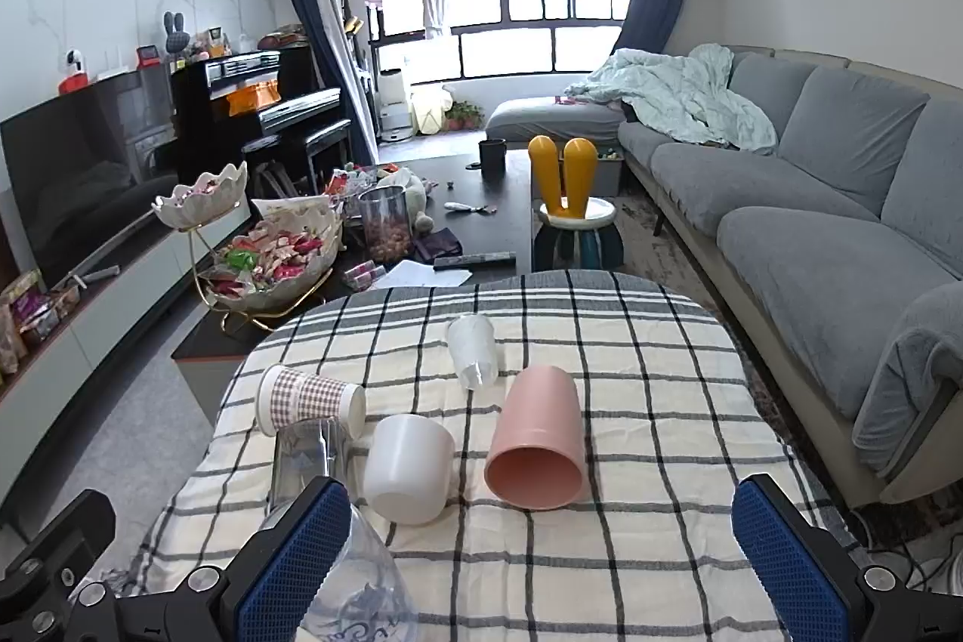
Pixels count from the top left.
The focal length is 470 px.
**Question:** Stretching a string straight from the camera to each, which of the white cup near [405, 476] or the frosted cup near [468, 337] needs more string?
**Answer:** The frosted cup.

**Question:** In image coordinates where x increases rightward, what sign, positive or negative, does the horizontal displacement from the frosted cup near [468, 337] to the checked paper cup near [288, 395] have?
**Answer:** Negative.

**Question:** Which side should I shove the checked paper cup near [288, 395] from, left or right, so it slides out of the frame across the more distant side edge?
**Answer:** Left.

**Question:** Would a line sliding down from the top of the photo reach the pink cup near [532, 439] before the frosted cup near [468, 337]?
**Answer:** No.

